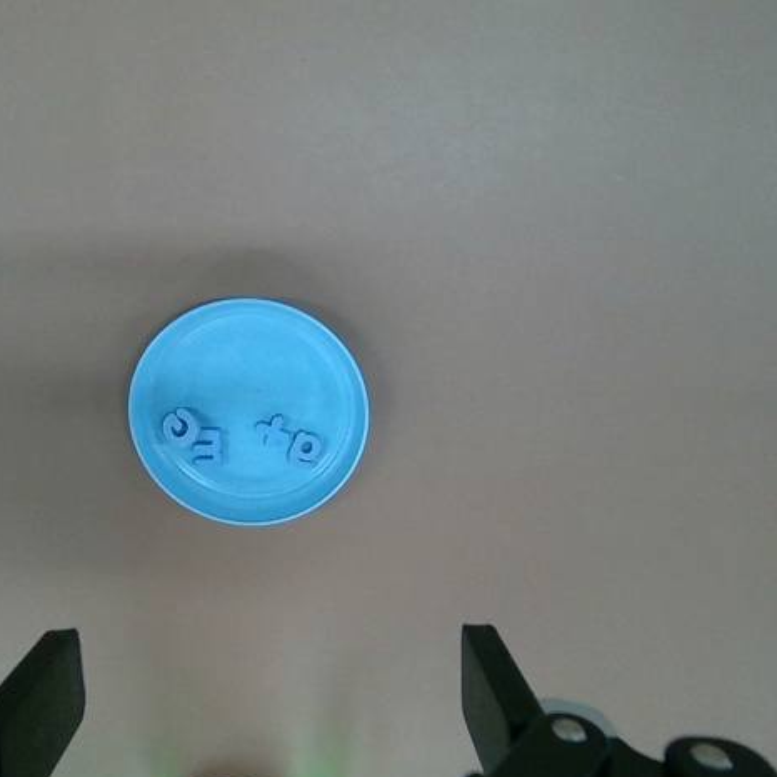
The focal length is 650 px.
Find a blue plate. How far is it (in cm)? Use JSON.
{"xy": [249, 404], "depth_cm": 55.0}
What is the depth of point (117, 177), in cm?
49.6
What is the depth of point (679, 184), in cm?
49.8
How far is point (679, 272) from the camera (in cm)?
51.9
